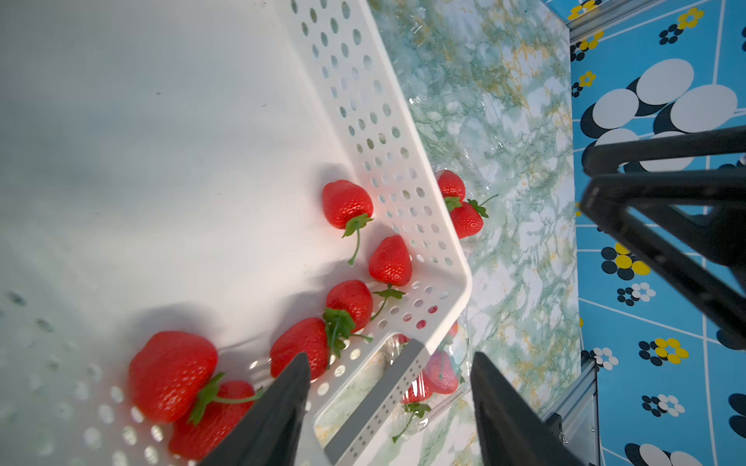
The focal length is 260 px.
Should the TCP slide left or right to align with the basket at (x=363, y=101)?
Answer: left
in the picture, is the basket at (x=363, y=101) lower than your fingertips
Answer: no
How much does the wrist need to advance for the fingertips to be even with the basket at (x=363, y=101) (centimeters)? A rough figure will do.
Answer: 14
